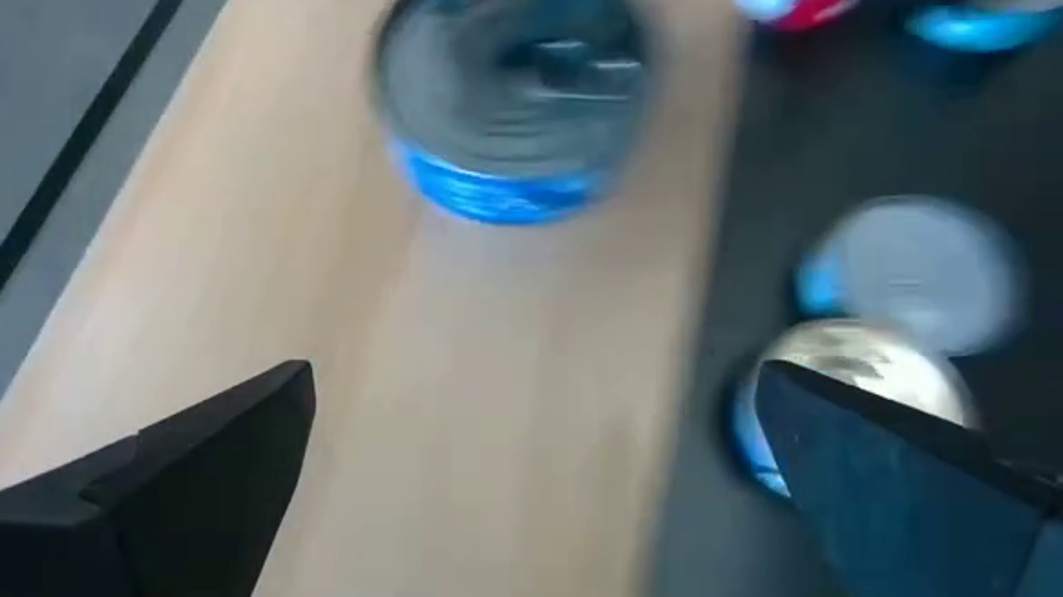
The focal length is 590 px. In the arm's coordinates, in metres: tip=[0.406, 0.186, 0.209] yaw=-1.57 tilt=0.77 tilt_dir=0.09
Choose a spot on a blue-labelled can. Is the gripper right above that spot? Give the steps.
Blue-labelled can: at (908, 267)
Going straight down, the gripper lands at: (545, 486)
Error right in the picture ≈ 0.184 m
Error up in the picture ≈ 0.097 m
Picture right, in the arm's axes = (cos(yaw), sin(yaw)) = (cos(-1.57), sin(-1.57)) = (0.001, -1.000)
Picture up, in the arm's axes = (-sin(yaw), cos(yaw)) = (1.000, 0.001)
Move = error right × picture right + error up × picture up = 0.184 × (0.001, -1.000) + 0.097 × (1.000, 0.001) = (0.097, -0.184) m
Target = tip + move = (0.406, 0.186) + (0.097, -0.184) = (0.503, 0.002) m
Distance to move = √(0.097² + (-0.184)²) = 0.208 m
Lined up (within 0.02 m)? 0.208 ≥ 0.02, so no
